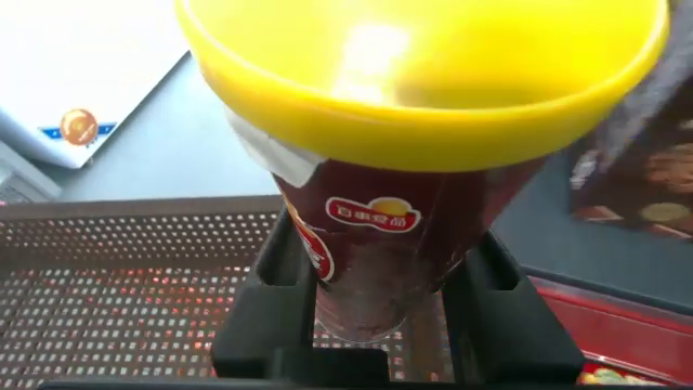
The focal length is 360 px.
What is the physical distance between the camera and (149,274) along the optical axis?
376mm

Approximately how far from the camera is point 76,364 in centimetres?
33.3
